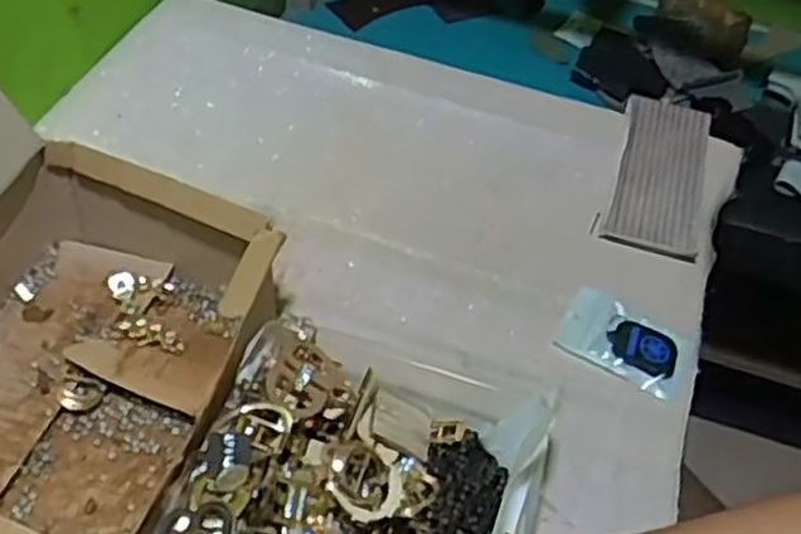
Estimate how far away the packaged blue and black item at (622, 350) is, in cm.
67.0
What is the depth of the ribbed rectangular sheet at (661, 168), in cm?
78.2
